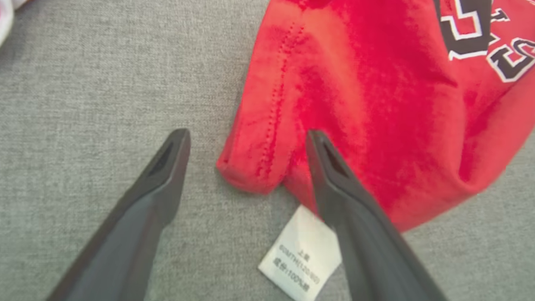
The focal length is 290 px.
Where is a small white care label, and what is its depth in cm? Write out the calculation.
Pixel: (301, 261)
Opposite edges: (277, 239), (330, 275)
Apparent size = sqrt((330 - 277)^2 + (275 - 239)^2) = 64 px
Physical size: about 2.5 cm
Distance from the camera = focal length * physical size / apparent size = 290 * 2.5 / 64 = 11.3 cm
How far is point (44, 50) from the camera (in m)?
0.118
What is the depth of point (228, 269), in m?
0.105
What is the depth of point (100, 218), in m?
0.100
